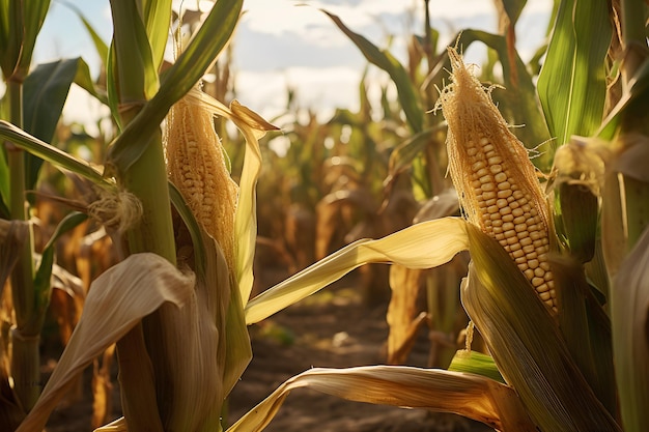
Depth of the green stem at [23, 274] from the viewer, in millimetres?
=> 810
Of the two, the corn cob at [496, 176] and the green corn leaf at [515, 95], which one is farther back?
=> green corn leaf
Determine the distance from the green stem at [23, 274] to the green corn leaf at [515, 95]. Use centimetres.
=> 44.6
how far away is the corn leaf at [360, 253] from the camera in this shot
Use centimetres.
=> 67.5
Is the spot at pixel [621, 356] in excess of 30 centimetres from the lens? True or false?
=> True
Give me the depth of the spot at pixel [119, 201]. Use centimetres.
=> 60.4
